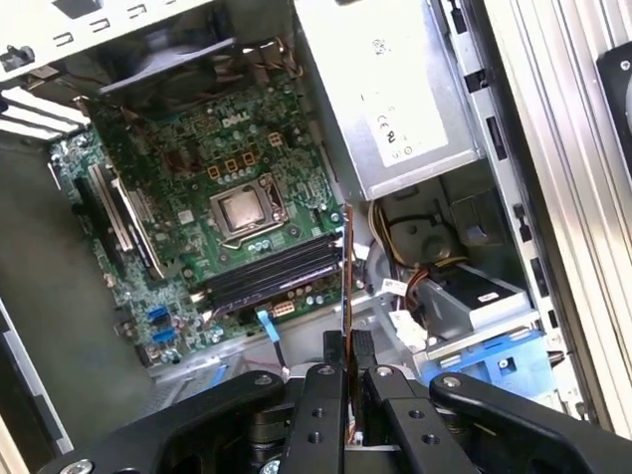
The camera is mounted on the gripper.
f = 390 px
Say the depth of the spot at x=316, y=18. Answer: 237 millimetres
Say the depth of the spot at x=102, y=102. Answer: 333 millimetres
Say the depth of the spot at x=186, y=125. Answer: 382 millimetres
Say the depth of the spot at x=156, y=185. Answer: 377 millimetres
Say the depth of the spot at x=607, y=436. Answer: 83 millimetres
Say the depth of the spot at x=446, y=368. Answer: 255 millimetres
